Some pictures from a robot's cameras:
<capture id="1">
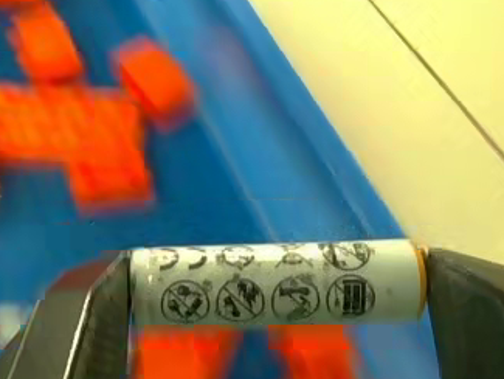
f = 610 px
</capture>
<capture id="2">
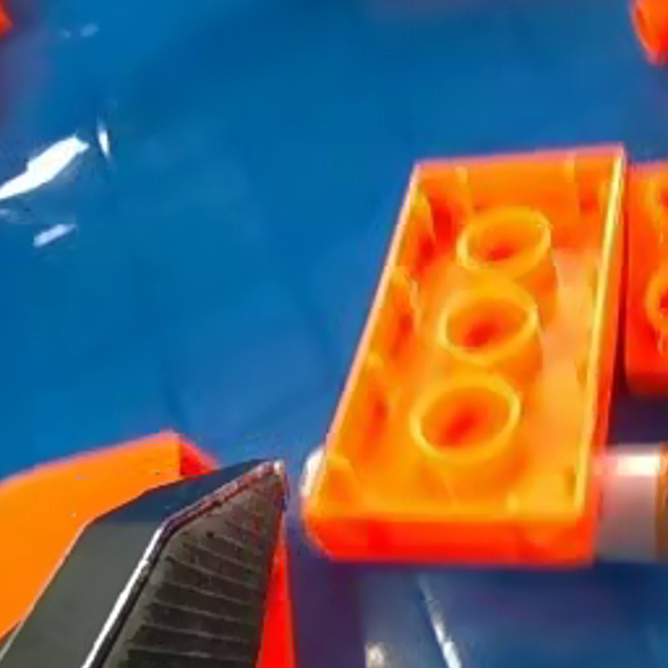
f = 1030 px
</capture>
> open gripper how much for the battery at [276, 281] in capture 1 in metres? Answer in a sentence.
To grasp the battery at [276, 281] in capture 1, the gripper must open about 0.013 meters.
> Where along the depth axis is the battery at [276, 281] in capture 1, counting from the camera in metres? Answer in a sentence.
Looking through the camera, the battery at [276, 281] in capture 1 is about 0.098 meters away.
